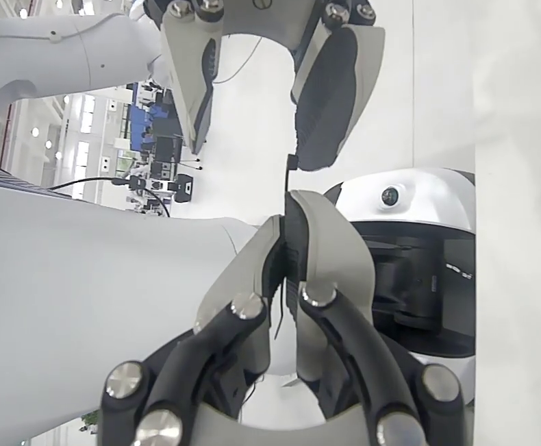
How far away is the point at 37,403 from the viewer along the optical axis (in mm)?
278

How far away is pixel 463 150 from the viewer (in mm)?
1056

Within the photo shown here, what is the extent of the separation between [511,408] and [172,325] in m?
0.30

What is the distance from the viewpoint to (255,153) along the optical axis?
8.557 feet

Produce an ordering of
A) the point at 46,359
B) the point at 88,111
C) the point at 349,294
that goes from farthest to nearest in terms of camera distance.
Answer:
1. the point at 88,111
2. the point at 46,359
3. the point at 349,294

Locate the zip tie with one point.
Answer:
(287, 176)

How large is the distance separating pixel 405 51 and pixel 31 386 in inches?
59.89

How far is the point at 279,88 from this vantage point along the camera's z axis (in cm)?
229.0

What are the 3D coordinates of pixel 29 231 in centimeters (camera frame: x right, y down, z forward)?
(-21.4, 0.8, 29.3)

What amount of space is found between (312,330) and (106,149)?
576.2 centimetres

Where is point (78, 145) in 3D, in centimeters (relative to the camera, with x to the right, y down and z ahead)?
(-288.4, -118.4, 499.2)

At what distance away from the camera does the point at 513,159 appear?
0.811 feet

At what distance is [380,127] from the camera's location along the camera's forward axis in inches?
55.21

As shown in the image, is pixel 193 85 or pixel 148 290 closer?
pixel 193 85

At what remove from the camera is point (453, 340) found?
68.5 cm

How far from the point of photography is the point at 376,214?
0.82m

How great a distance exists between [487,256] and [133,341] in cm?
33.1

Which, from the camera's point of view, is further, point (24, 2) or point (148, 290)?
point (24, 2)
